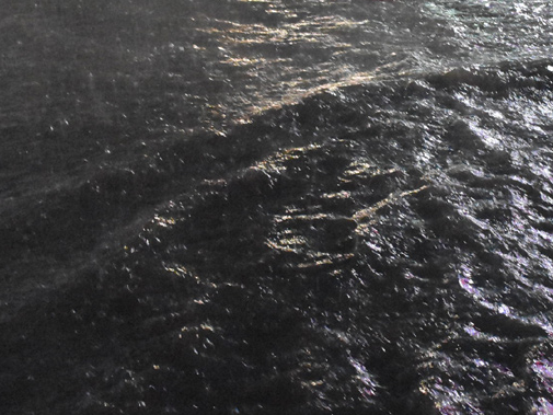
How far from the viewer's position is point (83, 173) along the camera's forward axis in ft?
16.8

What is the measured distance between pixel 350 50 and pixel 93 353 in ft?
11.8

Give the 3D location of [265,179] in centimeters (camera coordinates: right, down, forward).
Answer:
(-5, -12, 494)

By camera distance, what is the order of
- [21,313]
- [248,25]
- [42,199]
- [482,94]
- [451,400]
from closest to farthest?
1. [451,400]
2. [21,313]
3. [42,199]
4. [482,94]
5. [248,25]

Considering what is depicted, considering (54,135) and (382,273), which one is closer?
(382,273)

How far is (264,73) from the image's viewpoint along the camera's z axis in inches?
255

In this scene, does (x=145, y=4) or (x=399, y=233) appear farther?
(x=145, y=4)

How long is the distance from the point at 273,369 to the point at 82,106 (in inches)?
115

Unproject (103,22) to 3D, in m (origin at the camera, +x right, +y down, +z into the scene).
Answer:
(-1.19, -1.28, 7.98)

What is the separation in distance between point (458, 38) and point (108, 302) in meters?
3.64

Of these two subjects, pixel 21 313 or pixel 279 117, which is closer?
pixel 21 313

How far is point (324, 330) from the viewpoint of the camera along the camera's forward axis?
12.2 ft

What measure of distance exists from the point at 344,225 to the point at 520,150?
106 cm

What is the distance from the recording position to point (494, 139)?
517 cm

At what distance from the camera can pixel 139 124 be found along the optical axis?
18.8 feet

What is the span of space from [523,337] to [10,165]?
2.73 meters

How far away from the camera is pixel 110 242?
4.43 metres

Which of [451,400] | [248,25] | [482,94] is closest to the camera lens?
[451,400]

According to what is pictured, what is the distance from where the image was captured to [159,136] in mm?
5514

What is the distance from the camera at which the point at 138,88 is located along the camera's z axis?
6344mm

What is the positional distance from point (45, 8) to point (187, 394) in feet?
18.7

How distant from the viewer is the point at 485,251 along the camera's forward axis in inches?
161

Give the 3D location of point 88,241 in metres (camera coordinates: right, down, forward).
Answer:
(-0.71, 0.12, 4.46)
